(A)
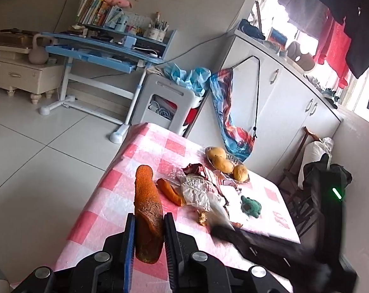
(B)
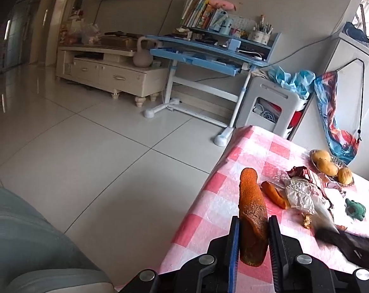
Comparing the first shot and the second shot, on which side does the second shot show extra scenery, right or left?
Left.
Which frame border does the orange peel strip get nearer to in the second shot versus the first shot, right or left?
Right.
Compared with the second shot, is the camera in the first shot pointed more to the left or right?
Right.
